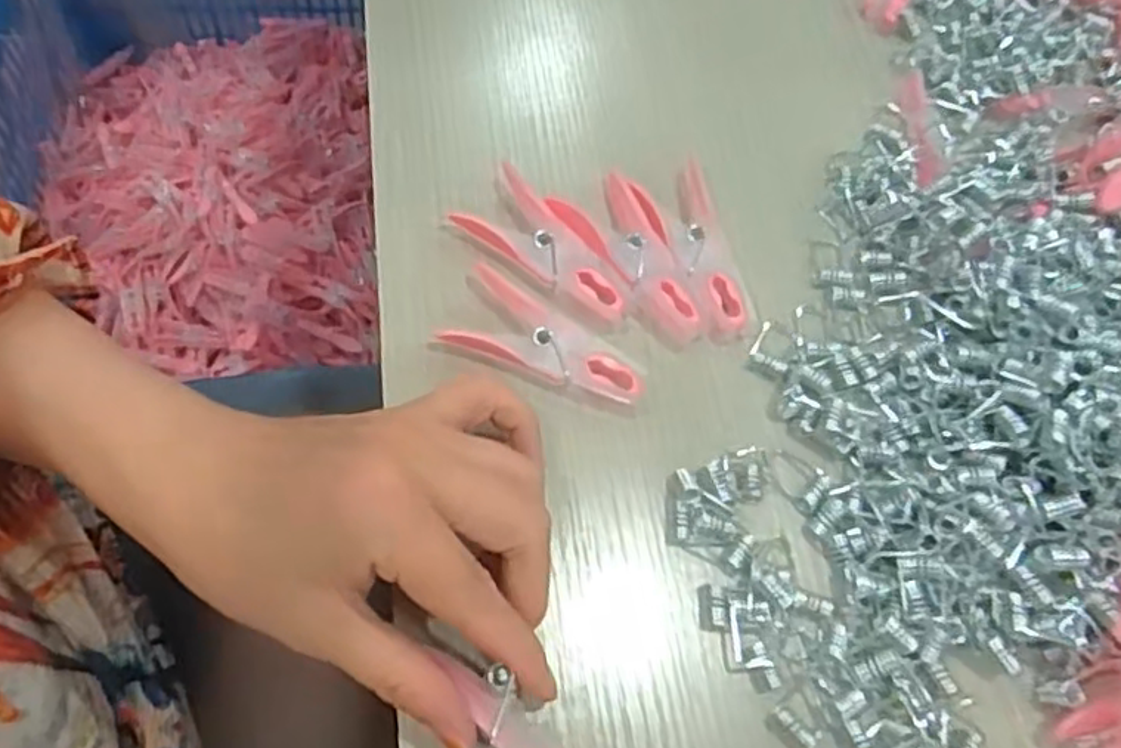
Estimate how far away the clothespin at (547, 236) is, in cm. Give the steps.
Edges: (499, 178), (627, 306)
Actual size ≈ 7.2 cm
Size in pixels = √((627 − 499)² + (306 − 178)²) = 181 px
Focal length ≈ 860 px
Depth = focal length × actual size / size in pixels = 860 × 7.2 / 181 = 34.2 cm
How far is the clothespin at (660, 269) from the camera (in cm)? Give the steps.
Edges: (611, 171), (680, 345)
Actual size ≈ 7.4 cm
Size in pixels = √((680 − 611)² + (345 − 171)²) = 187 px
Depth = focal length × actual size / size in pixels = 860 × 7.4 / 187 = 34.0 cm
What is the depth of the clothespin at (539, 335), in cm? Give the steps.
Edges: (474, 282), (643, 381)
Actual size ≈ 7.4 cm
Size in pixels = √((643 − 474)² + (381 − 282)²) = 196 px
Depth = focal length × actual size / size in pixels = 860 × 7.4 / 196 = 32.5 cm
